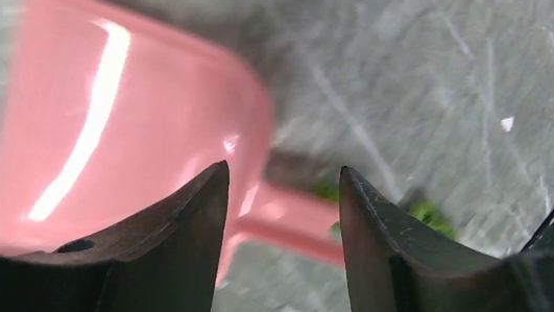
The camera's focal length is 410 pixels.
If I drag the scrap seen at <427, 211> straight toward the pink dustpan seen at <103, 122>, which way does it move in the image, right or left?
left

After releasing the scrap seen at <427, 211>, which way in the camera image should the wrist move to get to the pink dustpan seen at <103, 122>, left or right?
left

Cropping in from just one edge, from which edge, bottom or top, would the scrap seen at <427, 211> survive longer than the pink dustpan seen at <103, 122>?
top

